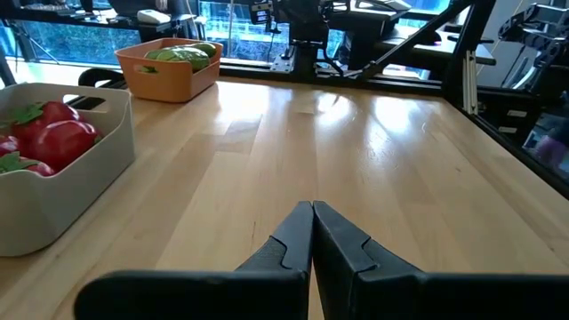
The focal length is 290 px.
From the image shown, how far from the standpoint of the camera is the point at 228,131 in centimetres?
47.1

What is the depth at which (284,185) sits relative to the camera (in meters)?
0.36

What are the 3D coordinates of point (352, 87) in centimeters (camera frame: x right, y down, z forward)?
(16.5, -19.1, 72.6)

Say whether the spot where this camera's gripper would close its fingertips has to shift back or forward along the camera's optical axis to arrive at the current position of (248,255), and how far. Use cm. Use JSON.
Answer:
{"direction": "forward", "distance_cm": 15.7}

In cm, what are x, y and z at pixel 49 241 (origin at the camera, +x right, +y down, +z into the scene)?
(-20.8, 6.8, 24.9)

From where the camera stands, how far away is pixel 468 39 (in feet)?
2.15

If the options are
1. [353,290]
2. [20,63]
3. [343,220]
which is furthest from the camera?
[20,63]

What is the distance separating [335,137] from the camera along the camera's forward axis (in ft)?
1.58

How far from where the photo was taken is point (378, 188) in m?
0.37

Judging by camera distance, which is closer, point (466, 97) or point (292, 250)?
point (292, 250)

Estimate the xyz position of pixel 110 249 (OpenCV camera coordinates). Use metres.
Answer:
(-0.161, 0.079, 0.260)

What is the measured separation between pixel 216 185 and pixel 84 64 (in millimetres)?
4055

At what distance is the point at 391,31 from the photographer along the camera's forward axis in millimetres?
1091

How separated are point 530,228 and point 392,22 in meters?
0.97

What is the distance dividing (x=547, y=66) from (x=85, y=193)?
3.138 ft

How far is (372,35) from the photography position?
963 millimetres

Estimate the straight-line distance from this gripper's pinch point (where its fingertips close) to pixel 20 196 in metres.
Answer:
0.24

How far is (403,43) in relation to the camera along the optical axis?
67.1 cm

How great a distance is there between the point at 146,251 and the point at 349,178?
0.25 m

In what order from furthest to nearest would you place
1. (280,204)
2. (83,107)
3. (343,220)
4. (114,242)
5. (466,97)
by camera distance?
1. (466,97)
2. (83,107)
3. (280,204)
4. (114,242)
5. (343,220)

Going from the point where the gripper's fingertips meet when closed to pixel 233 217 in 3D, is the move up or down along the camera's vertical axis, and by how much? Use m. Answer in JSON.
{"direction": "down", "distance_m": 0.038}

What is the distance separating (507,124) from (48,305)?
0.94m

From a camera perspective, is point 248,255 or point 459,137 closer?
point 248,255

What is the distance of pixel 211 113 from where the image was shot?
0.53 m

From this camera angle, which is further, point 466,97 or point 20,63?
point 20,63

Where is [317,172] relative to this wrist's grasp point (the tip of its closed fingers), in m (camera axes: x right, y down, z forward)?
(0.031, -0.006, 0.276)

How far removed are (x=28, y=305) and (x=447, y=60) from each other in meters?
1.05
